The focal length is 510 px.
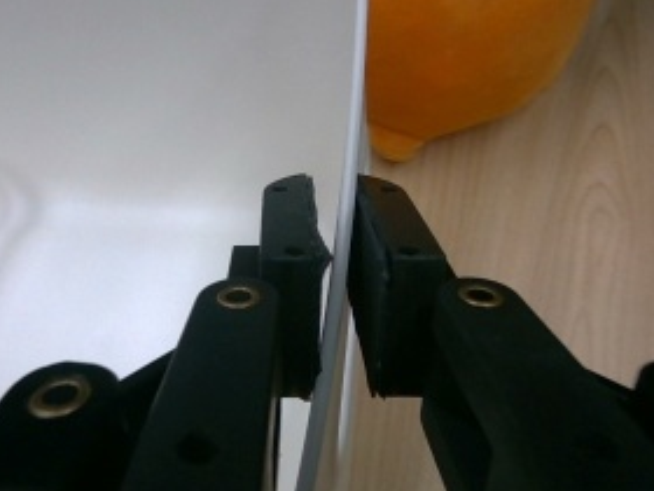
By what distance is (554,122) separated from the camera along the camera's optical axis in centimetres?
27.3

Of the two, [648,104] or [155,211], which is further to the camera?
[648,104]

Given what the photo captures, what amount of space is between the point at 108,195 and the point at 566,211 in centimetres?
21.7

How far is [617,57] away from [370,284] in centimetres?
27.5

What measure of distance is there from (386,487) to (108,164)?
7.01 inches

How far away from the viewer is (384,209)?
94 mm

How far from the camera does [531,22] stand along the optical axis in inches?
8.04

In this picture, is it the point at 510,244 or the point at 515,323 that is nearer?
the point at 515,323

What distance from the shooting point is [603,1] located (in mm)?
306

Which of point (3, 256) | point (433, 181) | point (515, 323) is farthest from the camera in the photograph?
point (433, 181)

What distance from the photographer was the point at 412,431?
209 millimetres

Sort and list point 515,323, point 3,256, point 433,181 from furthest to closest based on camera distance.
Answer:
point 433,181 → point 3,256 → point 515,323

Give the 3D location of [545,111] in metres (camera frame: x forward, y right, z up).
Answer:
(0.277, 0.117, 0.072)

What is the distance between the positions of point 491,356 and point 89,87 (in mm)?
183

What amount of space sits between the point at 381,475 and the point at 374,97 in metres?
0.162

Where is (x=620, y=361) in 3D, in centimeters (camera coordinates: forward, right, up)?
(21.3, 11.9, -4.7)

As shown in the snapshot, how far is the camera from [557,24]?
8.31 inches

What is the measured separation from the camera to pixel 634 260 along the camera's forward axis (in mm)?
235

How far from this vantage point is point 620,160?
259 mm

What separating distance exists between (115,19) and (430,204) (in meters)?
0.164

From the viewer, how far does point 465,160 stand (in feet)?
0.880

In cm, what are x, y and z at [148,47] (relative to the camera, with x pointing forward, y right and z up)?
(17.0, -6.2, 6.8)

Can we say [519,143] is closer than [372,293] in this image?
No
